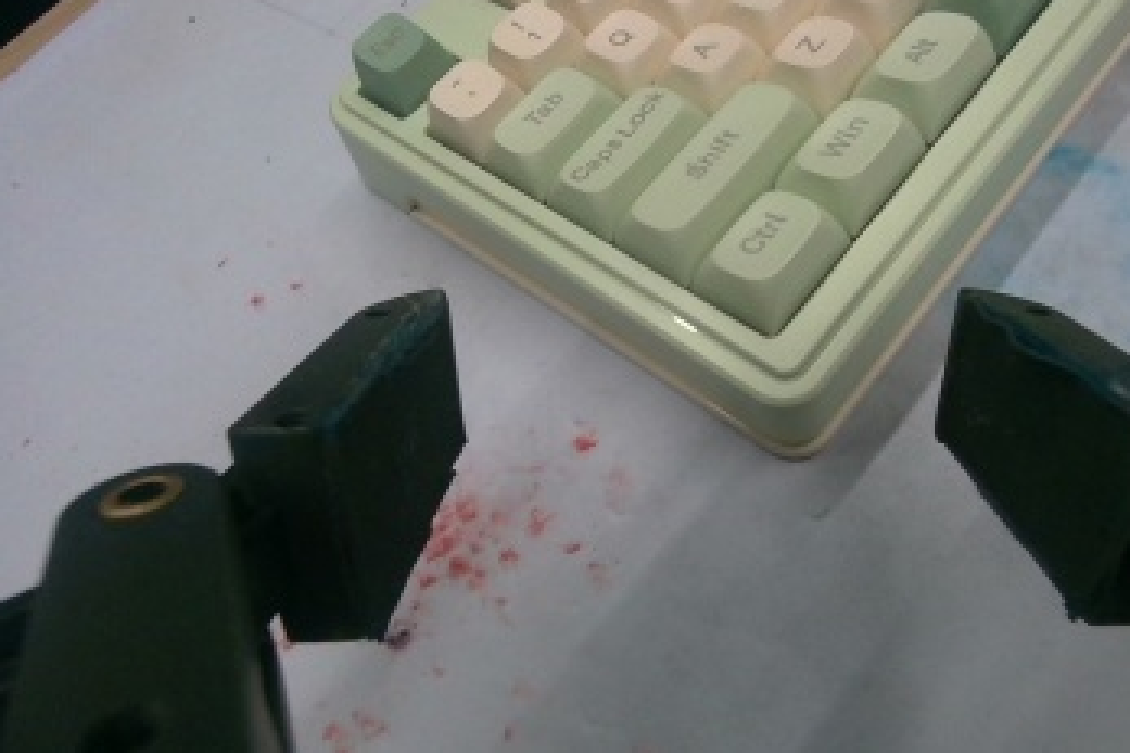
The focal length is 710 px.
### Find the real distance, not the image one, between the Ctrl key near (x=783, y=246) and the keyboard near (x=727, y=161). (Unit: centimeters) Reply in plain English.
Straight-line distance, the Ctrl key near (x=783, y=246) to the keyboard near (x=727, y=161): 2.1cm.

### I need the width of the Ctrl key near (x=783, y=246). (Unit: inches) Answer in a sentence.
To grasp the Ctrl key near (x=783, y=246), the gripper must open about 0.9in.

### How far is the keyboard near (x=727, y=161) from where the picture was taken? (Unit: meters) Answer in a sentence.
The keyboard near (x=727, y=161) sits 0.125m from the camera.

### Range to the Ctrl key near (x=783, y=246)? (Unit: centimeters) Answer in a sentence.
Relative to the camera, the Ctrl key near (x=783, y=246) sits at a depth of 11.4cm.

